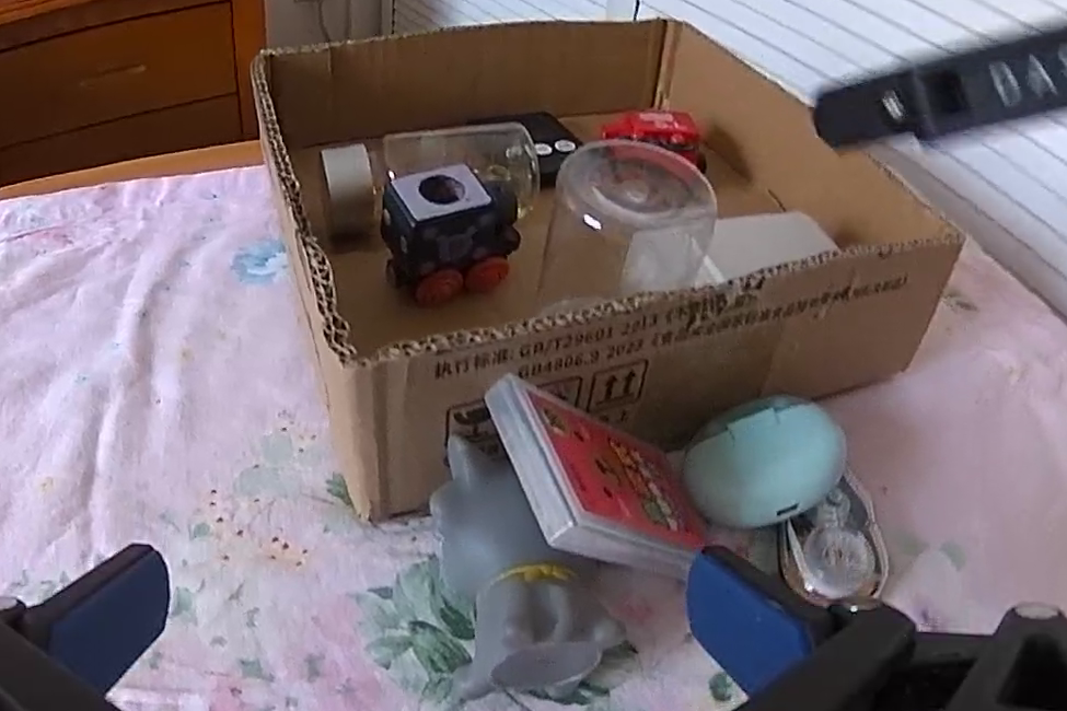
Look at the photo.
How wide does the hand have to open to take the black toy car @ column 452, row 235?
It measures about 5.0 cm.
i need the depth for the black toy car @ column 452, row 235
Approximately 29.7 cm.
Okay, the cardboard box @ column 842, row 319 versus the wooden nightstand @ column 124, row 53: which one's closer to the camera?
The cardboard box is in front.
